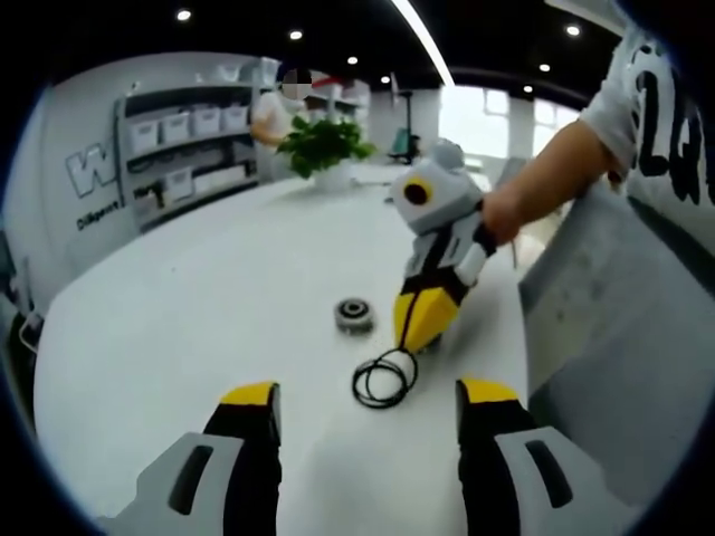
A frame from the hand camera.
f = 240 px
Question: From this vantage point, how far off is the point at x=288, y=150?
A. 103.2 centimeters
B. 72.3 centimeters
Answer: B

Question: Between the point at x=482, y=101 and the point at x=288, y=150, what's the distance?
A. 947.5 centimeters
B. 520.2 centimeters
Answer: B

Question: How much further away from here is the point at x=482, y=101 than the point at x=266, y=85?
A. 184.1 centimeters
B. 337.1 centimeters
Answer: A

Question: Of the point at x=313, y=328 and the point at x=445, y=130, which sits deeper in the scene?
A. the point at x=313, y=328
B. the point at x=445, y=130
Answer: B

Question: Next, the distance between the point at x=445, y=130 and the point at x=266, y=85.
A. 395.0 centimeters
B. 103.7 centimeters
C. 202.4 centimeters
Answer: A

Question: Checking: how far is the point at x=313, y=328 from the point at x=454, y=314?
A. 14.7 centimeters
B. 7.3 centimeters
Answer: A

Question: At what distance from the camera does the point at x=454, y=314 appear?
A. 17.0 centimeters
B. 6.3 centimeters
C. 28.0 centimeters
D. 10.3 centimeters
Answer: A

